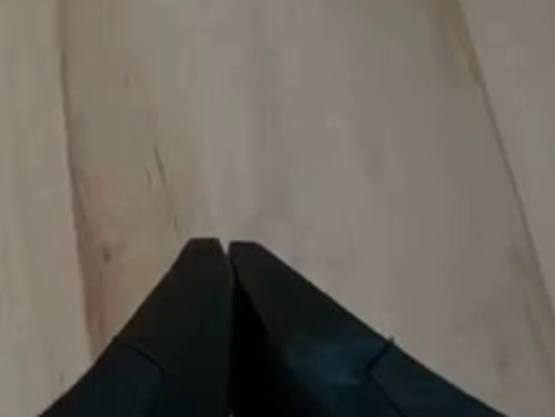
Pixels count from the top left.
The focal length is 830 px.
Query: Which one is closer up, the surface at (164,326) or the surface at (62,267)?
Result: The surface at (164,326).
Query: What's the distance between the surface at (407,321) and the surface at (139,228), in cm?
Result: Somewhere around 8.9 centimeters.
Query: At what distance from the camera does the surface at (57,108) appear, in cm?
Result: Roughly 28.5 centimeters.
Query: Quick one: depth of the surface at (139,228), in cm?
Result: I'd say 27.1 centimeters.
